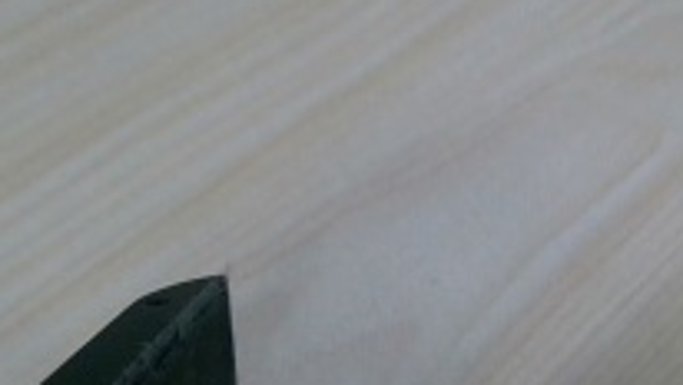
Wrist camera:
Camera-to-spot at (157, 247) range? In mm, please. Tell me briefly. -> The scene depth at the spot at (157, 247) is 154 mm.
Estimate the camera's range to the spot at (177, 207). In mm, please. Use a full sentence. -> From where the picture was taken, the spot at (177, 207) is about 159 mm away.
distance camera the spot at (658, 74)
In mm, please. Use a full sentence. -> The spot at (658, 74) appears at a camera distance of 165 mm.
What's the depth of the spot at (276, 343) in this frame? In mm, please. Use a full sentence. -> The spot at (276, 343) appears at a camera distance of 140 mm.
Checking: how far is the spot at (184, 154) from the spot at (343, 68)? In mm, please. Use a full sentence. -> The distance of the spot at (184, 154) from the spot at (343, 68) is about 41 mm.
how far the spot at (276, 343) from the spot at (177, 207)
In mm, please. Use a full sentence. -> The spot at (177, 207) lies at a distance from the spot at (276, 343) of about 38 mm.
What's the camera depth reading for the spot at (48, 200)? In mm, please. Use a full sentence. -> The photo places the spot at (48, 200) at a depth of 163 mm.
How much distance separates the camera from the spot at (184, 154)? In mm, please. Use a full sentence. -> From the lens, the spot at (184, 154) is about 166 mm away.
